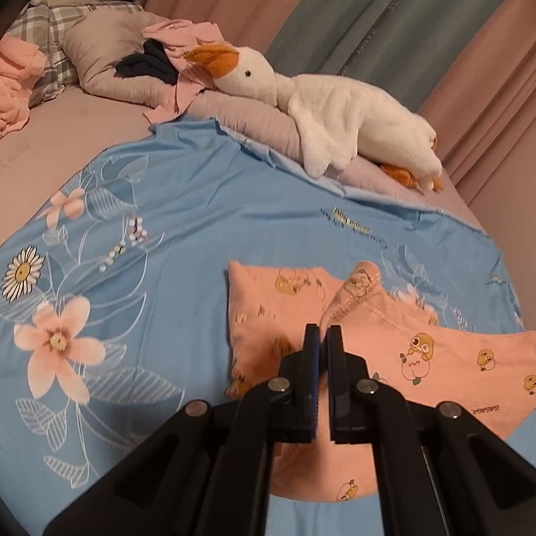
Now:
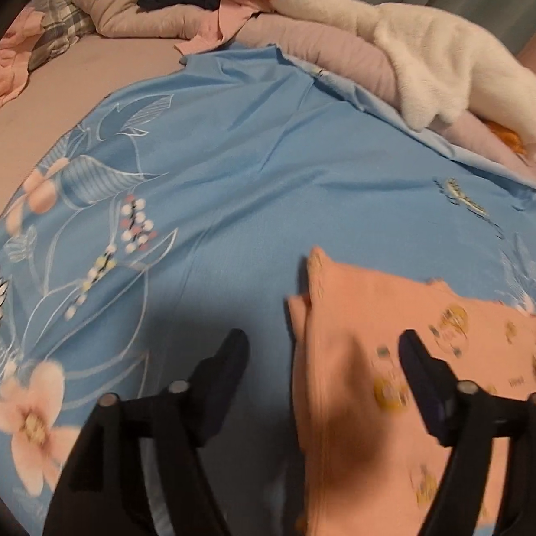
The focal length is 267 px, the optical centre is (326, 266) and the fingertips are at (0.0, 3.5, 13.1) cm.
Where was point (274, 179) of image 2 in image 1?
[214, 211]
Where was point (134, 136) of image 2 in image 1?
[132, 181]
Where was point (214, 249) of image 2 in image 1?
[181, 247]
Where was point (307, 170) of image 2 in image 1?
[233, 206]
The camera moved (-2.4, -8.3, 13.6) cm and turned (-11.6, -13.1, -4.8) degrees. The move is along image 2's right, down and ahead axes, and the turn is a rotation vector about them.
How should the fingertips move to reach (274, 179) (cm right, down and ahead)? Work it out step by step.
Match in image 1: (214, 211)
Lens distortion: too large to triangulate
Depth by eye ~ 19.8 cm
Right of the camera ~ -4.1 cm
Down from the camera ~ -6.8 cm
From the fingertips = (right, down, depth) - fingertips = (-4.1, -6.8, 19.8) - (0.0, 3.5, 13.1) = (-4.1, -10.3, 6.7) cm
Between the fingers? no
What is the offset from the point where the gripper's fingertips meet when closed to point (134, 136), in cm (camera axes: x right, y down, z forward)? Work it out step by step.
Match in image 1: (132, 181)
Lens distortion: too large to triangulate
Depth by eye ~ 16.1 cm
Right of the camera ~ -16.3 cm
Down from the camera ~ -11.0 cm
From the fingertips = (right, down, depth) - fingertips = (-16.3, -11.0, 16.1) - (0.0, 3.5, 13.1) = (-16.3, -14.5, 3.0) cm
Between the fingers? no
